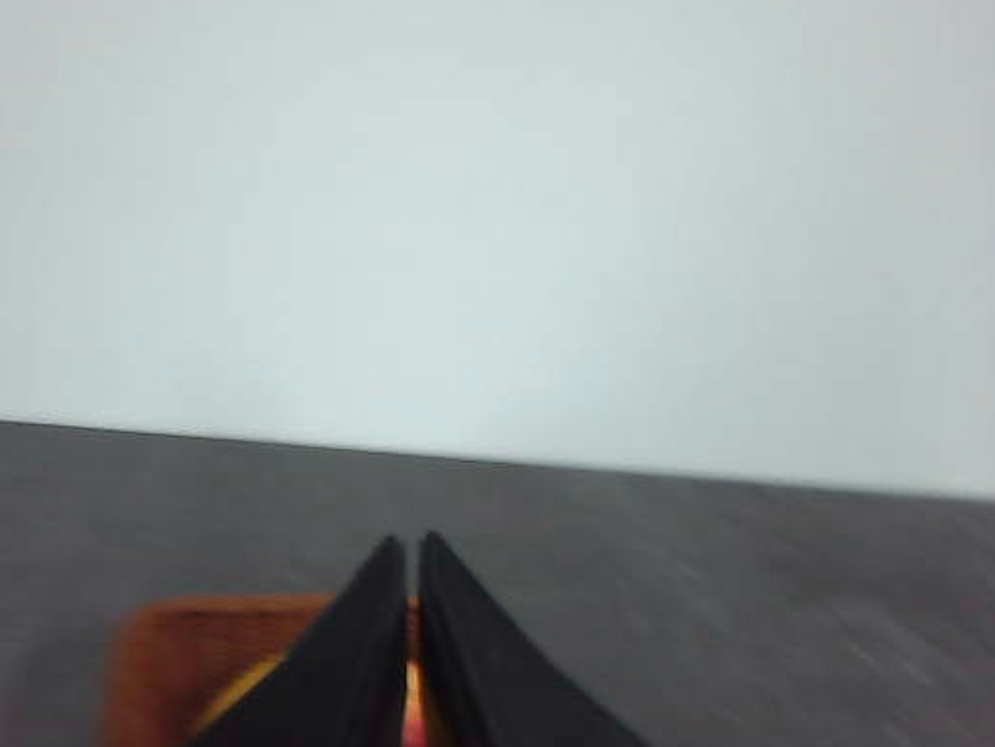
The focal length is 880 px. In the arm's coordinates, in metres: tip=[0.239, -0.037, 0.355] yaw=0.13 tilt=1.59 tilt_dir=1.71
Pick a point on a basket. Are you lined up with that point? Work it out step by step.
Basket: at (165, 670)
Spot straight below the gripper: below the picture
Error right in the picture ≈ -0.097 m
Error up in the picture ≈ 0.301 m
Picture right, in the arm's axes = (cos(yaw), sin(yaw)) = (cos(0.13), sin(0.13)) = (0.992, 0.130)
Picture up, in the arm's axes = (-sin(yaw), cos(yaw)) = (-0.130, 0.992)
Move = error right * picture right + error up * picture up = -0.097 * (0.992, 0.130) + 0.301 * (-0.130, 0.992) = (-0.135, 0.286) m
New position = tip + move = (0.239, -0.037) + (-0.135, 0.286) = (0.104, 0.249) m
Distance to move = sqrt((-0.135)^2 + 0.286^2) = 0.316 m
Lined up (within 0.02 m)? 0.316 >= 0.02, so no
